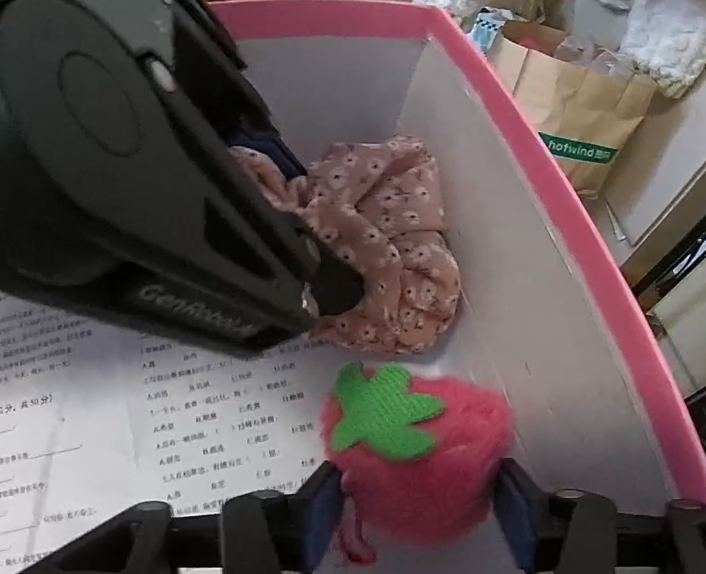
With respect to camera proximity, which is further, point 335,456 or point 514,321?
point 514,321

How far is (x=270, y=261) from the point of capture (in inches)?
3.82

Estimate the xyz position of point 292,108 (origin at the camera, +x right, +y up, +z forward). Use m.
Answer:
(-0.025, 0.071, 0.201)

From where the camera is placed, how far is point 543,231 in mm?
142

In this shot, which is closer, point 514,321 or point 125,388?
point 514,321

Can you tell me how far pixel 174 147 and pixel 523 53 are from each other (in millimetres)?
895

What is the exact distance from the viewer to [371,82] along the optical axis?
0.654 feet

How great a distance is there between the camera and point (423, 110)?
0.647ft

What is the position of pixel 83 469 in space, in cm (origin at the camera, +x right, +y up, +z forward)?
(-10.4, -6.4, 17.2)

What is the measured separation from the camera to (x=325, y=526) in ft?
0.345

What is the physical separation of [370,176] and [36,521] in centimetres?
17.4

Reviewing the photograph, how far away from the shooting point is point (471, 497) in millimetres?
116

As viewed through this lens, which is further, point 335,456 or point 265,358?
point 265,358

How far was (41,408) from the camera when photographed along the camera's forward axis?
181 mm

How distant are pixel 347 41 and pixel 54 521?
0.205 m

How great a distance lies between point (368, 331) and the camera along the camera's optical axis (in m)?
0.176

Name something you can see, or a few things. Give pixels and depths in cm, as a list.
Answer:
- fluffy pink strawberry plush [425,451]: 11.7 cm
- cloth [396,218]: 16.9 cm

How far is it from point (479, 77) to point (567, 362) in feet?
0.316
